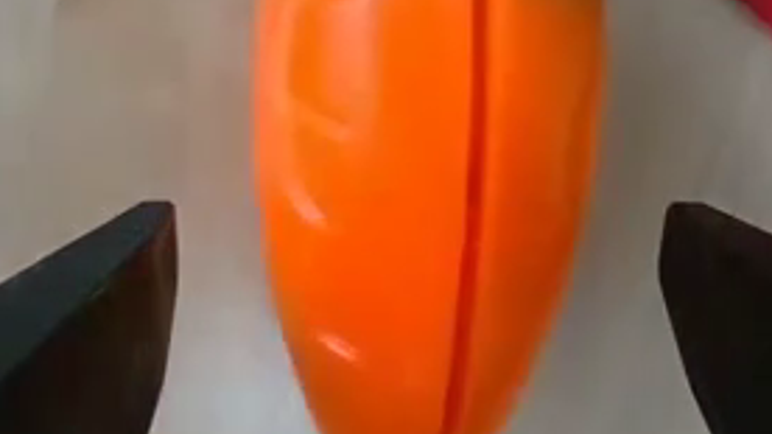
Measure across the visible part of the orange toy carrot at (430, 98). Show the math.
Physical size ≈ 3.6 cm
Endpoints: (255, 98), (602, 98)
Apparent size = 602 - 255 = 347 px
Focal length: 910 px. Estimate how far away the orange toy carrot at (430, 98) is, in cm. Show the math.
Depth = focal length * physical size / apparent size = 910 * 3.6 / 347 = 9.4 cm
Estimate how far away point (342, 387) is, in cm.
9.6
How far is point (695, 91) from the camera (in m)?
0.127
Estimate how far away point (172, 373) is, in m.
0.128
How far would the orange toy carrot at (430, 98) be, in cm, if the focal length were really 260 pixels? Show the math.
Depth = focal length * physical size / apparent size = 260 * 3.6 / 347 = 2.7 cm
